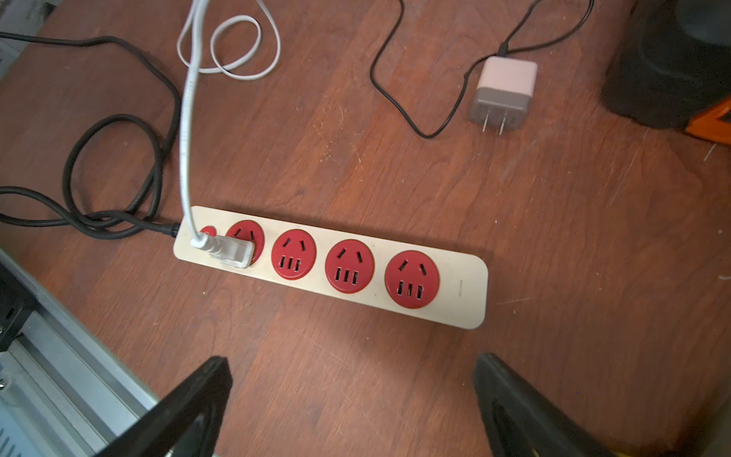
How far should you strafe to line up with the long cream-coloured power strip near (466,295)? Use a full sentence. Measured left/right from the fingertips, the long cream-coloured power strip near (466,295) sits 7.2 centimeters to the right.
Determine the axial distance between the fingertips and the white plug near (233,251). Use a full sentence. The forward distance from the fingertips along the gripper's pointing direction to the white plug near (233,251) is 9.4 centimeters.
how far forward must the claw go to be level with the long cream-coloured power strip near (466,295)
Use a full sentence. Along the gripper's pointing direction, the long cream-coloured power strip near (466,295) lies ahead of the fingertips by 6.8 centimeters.
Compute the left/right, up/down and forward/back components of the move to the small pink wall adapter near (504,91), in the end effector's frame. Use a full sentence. In the end effector's own frame, reaching the small pink wall adapter near (504,91) takes a move of 11.6 centimeters to the right, 8.6 centimeters up and 16.2 centimeters forward.
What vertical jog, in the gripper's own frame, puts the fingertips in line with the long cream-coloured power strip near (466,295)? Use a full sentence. The gripper's vertical error to the long cream-coloured power strip near (466,295), expressed in its own frame, is 2.4 centimeters down.
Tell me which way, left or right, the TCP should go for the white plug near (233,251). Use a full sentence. In this image, the white plug near (233,251) sits on the gripper's left.
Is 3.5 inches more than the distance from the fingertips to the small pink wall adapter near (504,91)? no
